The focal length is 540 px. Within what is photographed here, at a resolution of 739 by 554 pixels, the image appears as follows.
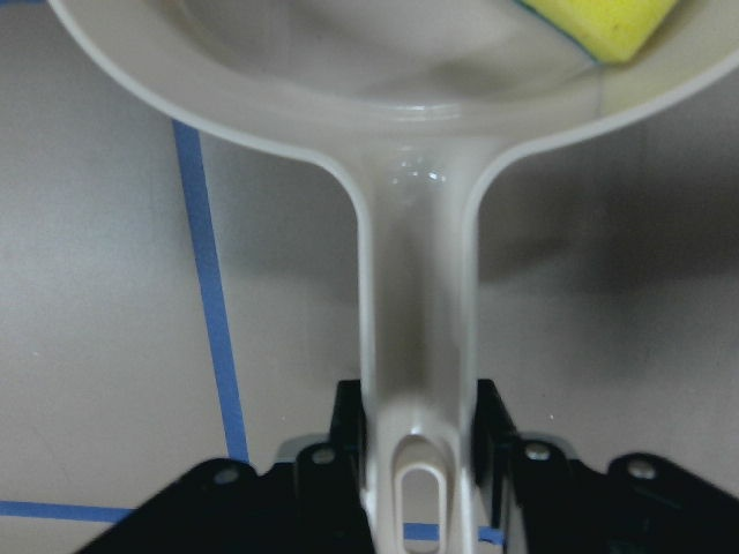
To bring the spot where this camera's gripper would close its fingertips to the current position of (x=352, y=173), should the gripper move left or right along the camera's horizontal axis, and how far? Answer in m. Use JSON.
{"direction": "left", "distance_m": 0.019}

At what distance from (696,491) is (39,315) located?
24.9cm

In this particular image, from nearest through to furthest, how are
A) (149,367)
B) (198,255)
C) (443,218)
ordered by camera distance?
(443,218) → (198,255) → (149,367)

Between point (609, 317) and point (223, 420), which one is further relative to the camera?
point (223, 420)

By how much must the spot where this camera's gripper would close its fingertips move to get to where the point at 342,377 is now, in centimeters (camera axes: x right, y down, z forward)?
(-2.7, 0.5, 7.0)

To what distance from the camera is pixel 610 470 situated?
0.349 ft

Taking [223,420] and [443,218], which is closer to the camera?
[443,218]

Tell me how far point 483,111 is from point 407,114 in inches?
0.99

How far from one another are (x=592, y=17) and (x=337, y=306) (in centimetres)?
13.3

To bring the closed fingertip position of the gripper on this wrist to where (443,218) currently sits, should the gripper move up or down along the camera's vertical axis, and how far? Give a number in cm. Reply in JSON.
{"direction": "up", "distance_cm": 5.5}

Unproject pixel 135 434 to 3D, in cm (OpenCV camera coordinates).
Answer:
(-11.3, 7.4, 25.1)

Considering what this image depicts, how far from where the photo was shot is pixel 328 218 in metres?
0.207

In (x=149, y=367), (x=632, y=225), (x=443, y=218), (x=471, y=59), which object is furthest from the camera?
(x=149, y=367)

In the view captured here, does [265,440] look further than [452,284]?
Yes

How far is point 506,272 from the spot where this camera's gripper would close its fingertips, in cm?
7.3

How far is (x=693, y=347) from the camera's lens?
0.209 metres

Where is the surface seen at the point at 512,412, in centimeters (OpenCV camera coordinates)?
(5.6, 5.8, 22.7)

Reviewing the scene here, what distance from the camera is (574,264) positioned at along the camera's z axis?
0.204 meters

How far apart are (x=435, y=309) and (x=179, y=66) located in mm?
109

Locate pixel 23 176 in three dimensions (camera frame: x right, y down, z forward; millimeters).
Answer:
(-142, -40, 215)

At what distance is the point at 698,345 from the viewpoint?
8.22 inches

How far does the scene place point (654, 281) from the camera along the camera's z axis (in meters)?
0.203

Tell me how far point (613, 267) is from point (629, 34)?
0.277 feet

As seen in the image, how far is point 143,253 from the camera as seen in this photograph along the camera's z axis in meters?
0.220

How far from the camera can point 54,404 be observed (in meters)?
0.250

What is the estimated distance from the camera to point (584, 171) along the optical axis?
0.192 meters

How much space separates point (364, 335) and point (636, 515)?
0.082 m
